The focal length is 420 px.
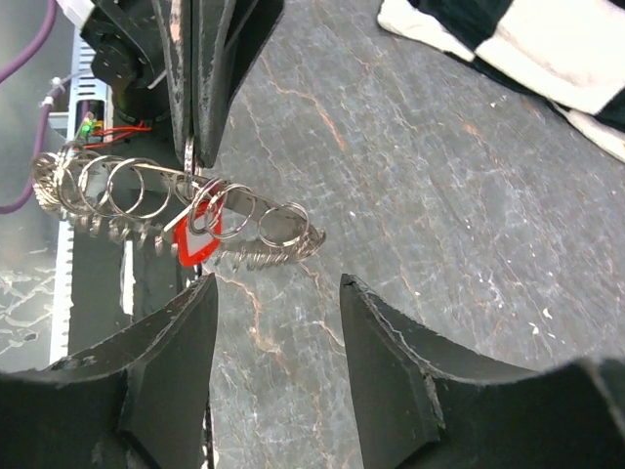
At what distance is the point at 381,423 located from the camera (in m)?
0.089

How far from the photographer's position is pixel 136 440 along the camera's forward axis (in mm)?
64

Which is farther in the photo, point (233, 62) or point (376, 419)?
point (233, 62)

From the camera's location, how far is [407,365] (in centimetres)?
7.3

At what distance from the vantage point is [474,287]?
0.449 metres

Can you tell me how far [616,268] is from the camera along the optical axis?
1.620 feet

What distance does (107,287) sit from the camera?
1.218 feet

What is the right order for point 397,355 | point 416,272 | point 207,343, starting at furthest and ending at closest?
point 416,272
point 207,343
point 397,355

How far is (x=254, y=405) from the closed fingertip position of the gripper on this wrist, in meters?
0.254

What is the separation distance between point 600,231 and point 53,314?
58.6 cm

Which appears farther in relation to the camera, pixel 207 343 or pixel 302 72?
pixel 302 72

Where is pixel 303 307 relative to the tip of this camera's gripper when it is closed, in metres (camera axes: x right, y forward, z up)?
(0.003, 0.256, -0.052)

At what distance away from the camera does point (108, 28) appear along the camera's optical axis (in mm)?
323

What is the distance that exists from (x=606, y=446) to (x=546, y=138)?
59.6 centimetres

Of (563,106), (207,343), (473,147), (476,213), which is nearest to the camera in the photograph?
(207,343)

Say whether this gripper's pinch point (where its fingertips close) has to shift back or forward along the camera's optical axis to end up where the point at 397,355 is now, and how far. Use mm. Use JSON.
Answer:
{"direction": "back", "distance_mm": 69}

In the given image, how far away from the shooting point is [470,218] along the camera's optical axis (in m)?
0.480

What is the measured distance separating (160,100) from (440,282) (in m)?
0.338

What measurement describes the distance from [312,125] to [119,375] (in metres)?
0.450

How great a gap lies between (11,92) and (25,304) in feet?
0.773

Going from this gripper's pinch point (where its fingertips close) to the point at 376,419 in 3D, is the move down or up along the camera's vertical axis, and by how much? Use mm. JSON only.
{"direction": "down", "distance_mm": 24}

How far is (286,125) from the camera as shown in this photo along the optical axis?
0.480 m

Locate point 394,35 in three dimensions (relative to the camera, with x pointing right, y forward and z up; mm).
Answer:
(107, 567, 263)

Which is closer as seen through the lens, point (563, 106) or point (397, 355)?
point (397, 355)

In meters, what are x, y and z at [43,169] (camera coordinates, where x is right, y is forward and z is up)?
(-0.095, 0.142, 0.023)

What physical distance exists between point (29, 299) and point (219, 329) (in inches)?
6.66

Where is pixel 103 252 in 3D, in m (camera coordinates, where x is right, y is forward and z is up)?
(-0.197, 0.382, -0.017)
